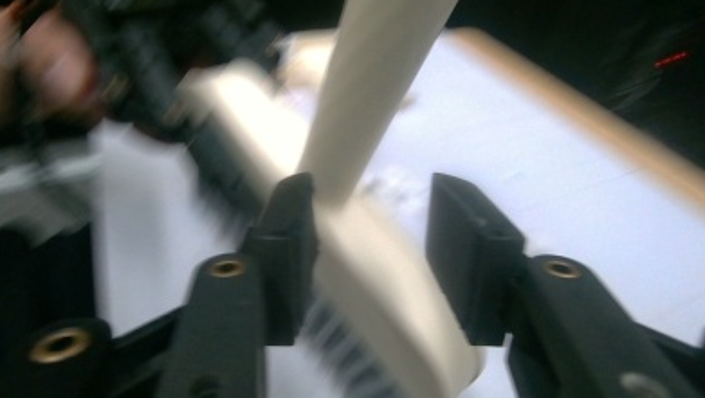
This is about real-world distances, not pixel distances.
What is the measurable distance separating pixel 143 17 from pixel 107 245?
0.17 meters

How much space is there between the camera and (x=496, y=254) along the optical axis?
0.08m

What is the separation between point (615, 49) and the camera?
1537 millimetres

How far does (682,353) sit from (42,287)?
0.38m

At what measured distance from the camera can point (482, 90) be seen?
510 millimetres

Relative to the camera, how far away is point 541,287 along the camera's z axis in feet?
0.22

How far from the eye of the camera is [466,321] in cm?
8.3

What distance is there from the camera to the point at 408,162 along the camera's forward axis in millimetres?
383

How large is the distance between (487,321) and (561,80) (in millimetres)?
1790

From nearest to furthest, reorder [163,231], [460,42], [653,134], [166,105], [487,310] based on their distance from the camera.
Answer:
1. [487,310]
2. [166,105]
3. [163,231]
4. [460,42]
5. [653,134]

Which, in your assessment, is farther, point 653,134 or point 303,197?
point 653,134

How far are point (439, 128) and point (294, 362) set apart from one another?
29.6 cm

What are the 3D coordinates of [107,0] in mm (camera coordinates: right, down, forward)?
(-112, -91, 172)

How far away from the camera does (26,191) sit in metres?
1.07

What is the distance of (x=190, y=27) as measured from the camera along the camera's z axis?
196 millimetres

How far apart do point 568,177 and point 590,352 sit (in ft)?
1.29

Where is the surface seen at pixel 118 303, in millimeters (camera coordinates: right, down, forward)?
(-149, 67, 243)

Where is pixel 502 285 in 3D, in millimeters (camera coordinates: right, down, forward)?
(29, 17, 78)

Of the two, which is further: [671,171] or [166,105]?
[671,171]

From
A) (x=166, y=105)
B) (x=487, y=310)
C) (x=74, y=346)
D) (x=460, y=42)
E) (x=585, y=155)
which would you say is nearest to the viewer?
(x=74, y=346)

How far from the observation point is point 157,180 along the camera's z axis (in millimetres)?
324

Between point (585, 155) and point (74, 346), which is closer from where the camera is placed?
point (74, 346)

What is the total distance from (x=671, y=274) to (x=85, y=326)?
397 mm
